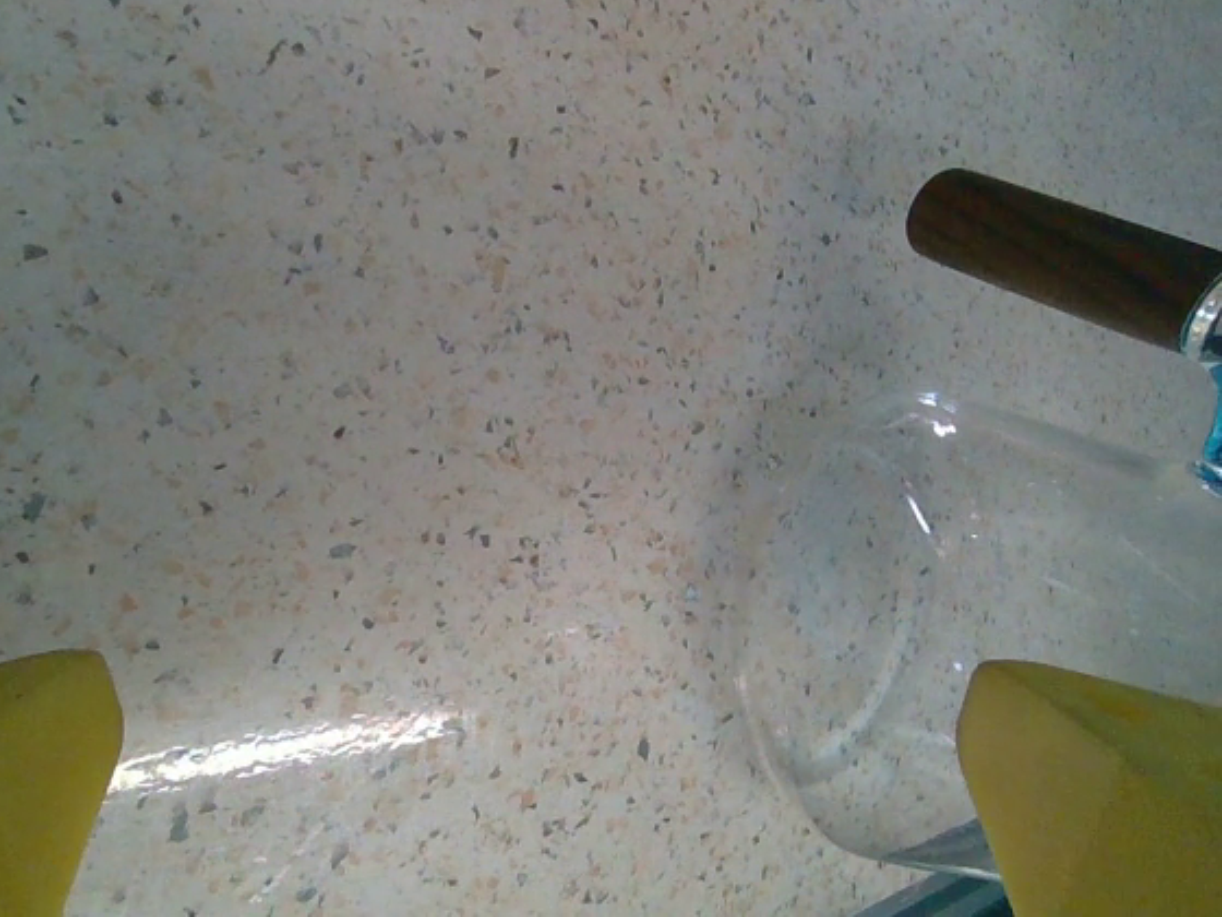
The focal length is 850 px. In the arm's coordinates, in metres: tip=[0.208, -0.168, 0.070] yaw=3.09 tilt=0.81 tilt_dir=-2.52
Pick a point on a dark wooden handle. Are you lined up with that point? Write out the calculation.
Dark wooden handle: pixel (1107, 271)
Going straight down, the gripper lands at: (305, 599)
Offset right in the image ≈ 0.135 m
Offset up in the image ≈ 0.058 m
Image right, in the arm's axes = (cos(yaw), sin(yaw)) = (cos(3.09), sin(3.09)) = (-0.999, 0.052)
Image up, in the arm's axes = (-sin(yaw), cos(yaw)) = (-0.052, -0.999)
Move = offset right × image right + offset up × image up = 0.135 × (-0.999, 0.052) + 0.058 × (-0.052, -0.999) = (-0.138, -0.051) m
Goal = tip + move = (0.208, -0.168) + (-0.138, -0.051) = (0.070, -0.219) m
Length of the move = √((-0.138)² + (-0.051)²) = 0.147 m
Lined up (within 0.02 m)? 0.147 ≥ 0.02, so no
